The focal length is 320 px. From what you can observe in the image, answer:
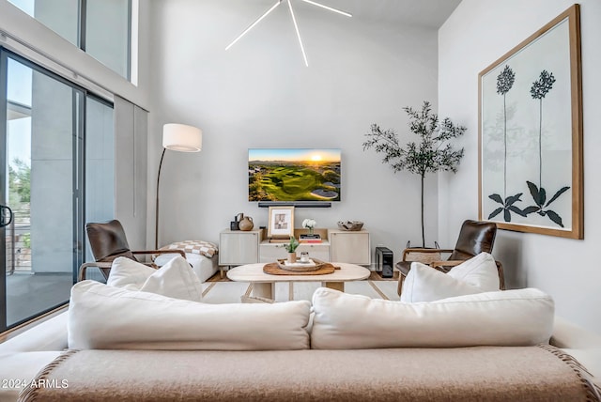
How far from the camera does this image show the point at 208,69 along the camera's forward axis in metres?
4.63

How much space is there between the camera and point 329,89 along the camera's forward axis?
15.2 feet

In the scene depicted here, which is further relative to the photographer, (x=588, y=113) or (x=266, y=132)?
(x=266, y=132)

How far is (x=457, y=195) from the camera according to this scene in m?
4.13

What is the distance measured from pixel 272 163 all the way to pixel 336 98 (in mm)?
1336

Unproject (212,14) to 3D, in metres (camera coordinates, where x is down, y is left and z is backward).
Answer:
(-2.69, 1.27, -4.59)

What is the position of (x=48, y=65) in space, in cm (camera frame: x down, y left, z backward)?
(-122, 227, -287)

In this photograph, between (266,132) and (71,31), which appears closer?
(71,31)

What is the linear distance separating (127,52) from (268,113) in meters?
2.02

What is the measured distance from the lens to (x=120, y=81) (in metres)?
3.88

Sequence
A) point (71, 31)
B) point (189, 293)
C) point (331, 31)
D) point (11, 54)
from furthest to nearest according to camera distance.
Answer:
point (331, 31) > point (71, 31) > point (11, 54) > point (189, 293)

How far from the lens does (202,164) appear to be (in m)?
4.64

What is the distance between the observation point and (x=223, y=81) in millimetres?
4629

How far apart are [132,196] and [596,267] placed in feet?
15.2

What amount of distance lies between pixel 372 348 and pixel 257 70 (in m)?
4.46

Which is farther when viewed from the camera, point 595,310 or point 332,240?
point 332,240

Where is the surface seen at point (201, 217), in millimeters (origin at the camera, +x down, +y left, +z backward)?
(240, 1444, -4641)

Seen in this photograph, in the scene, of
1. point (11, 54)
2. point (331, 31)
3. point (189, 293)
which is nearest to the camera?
point (189, 293)

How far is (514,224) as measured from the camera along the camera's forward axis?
2.98 m

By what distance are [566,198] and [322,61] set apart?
3.45 metres

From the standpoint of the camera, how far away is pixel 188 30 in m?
4.62

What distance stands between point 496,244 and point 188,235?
390 cm

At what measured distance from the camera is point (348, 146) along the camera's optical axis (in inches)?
183
